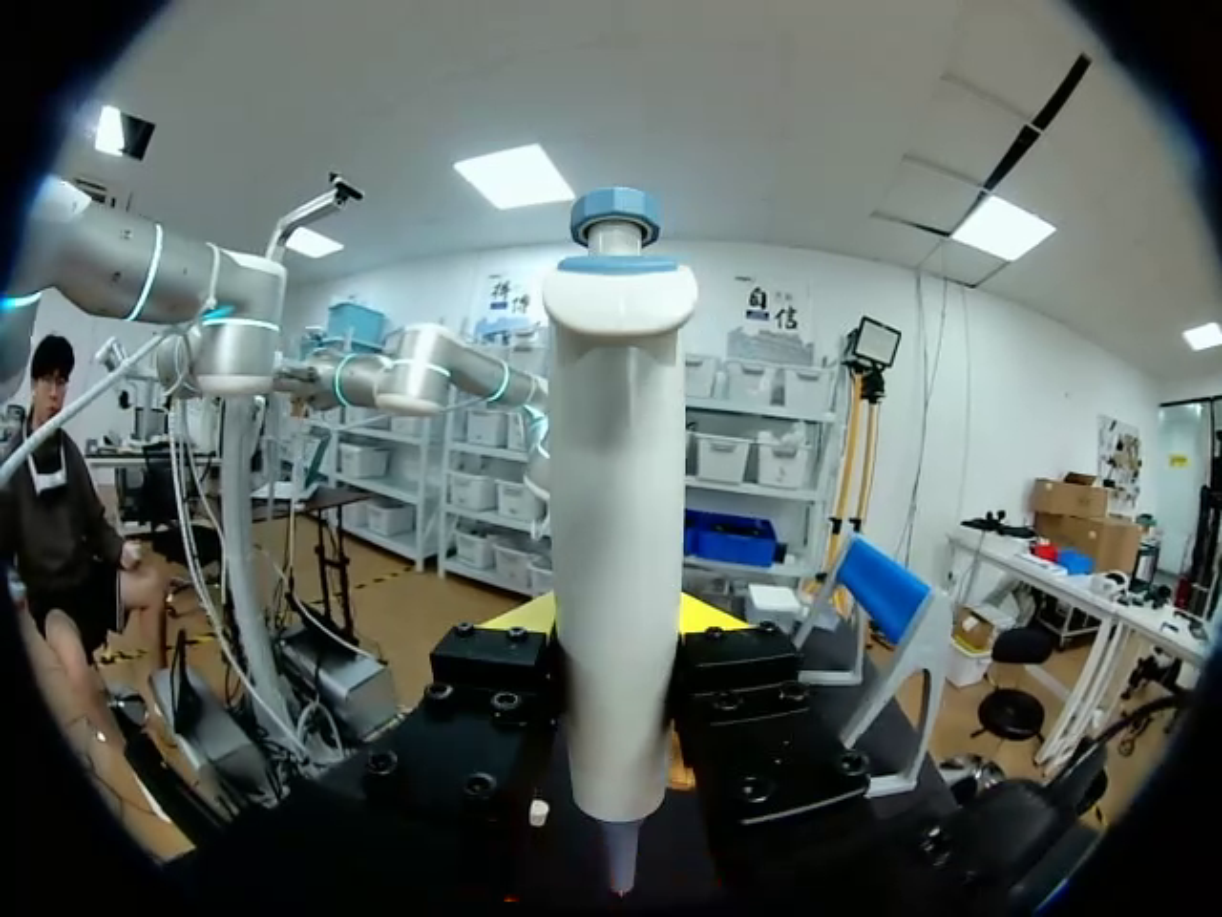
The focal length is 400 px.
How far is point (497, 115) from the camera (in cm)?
143.5
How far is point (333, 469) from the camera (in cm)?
285.3
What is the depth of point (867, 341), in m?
1.610
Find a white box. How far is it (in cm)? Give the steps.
Pixel: (718, 453)
Opposite edges: (698, 455), (745, 462)
Size in pixels = √((745 - 698)² + (462 - 455)²) = 48 px
True size ≈ 24.7 cm
Depth = focal length × true size / size in pixels = 400 × 24.7 / 48 = 205.8 cm
